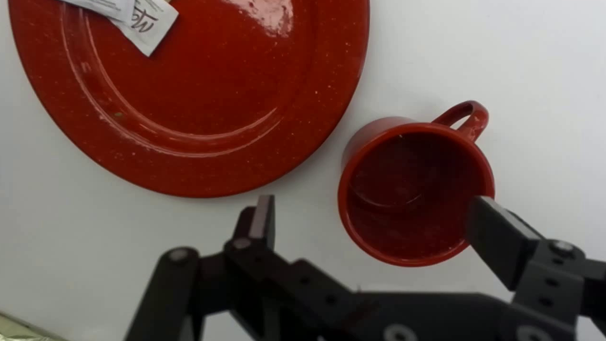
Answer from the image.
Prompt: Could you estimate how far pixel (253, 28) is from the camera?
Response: Its depth is about 26.7 cm.

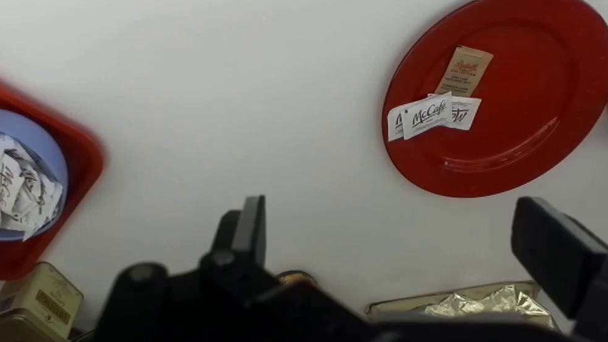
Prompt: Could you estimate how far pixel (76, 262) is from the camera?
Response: Its depth is about 61.4 cm.

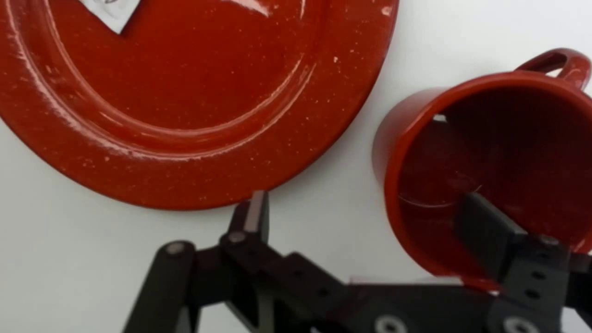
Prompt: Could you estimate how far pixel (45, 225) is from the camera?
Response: Its depth is about 25.4 cm.

